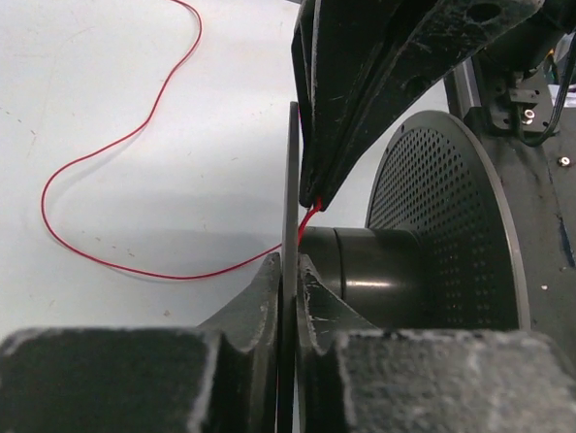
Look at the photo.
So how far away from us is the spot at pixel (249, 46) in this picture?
About 40.5 centimeters
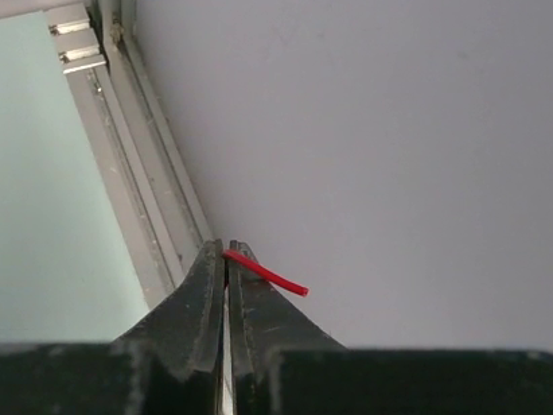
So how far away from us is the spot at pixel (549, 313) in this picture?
About 15.1 centimeters
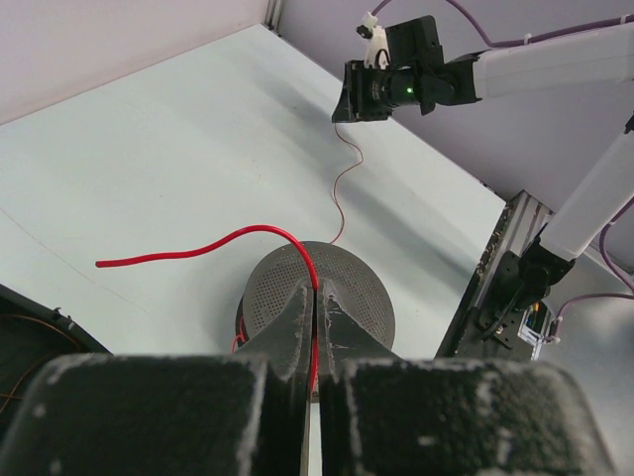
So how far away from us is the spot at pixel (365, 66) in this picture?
About 63.7 centimeters
